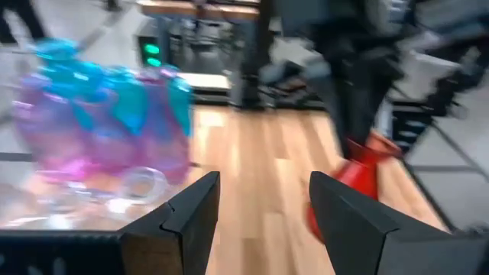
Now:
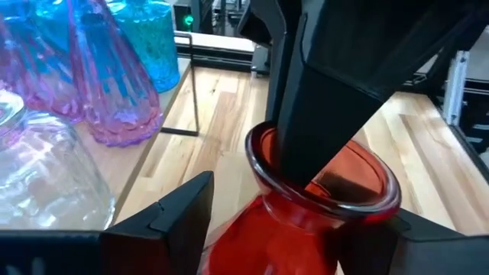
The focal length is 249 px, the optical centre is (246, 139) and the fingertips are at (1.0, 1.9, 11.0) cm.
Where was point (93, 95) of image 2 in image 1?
[152, 152]
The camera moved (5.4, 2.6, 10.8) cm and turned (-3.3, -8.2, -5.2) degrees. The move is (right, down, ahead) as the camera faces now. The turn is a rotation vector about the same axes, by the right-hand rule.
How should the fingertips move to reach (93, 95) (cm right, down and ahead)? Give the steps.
Same point in image 1: (152, 152)
Lens distortion: small
Without the rotation = (152, 152) rotated by (3.3, 8.2, 5.2) degrees = (191, 131)
Parallax in x = 191 − 93 = 98 px
Pixels from centre = 191 − 246 = -55 px
Depth = (focal length × move right − pixels from centre × move ahead) ÷ parallax = (249 × 5.4 − (-55) × 10.8) ÷ 98 = (1344.6 − (-594)) ÷ 98 = 1938.6 ÷ 98 = 19.8 cm
Right of the camera ≈ -12.3 cm
Down from the camera ≈ -3.6 cm
From the fingertips = (right, down, depth) − fingertips = (-12.3, -3.6, 19.8) − (1.0, 1.9, 11.0) = (-13.3, -5.5, 8.8) cm
Between the fingers? no
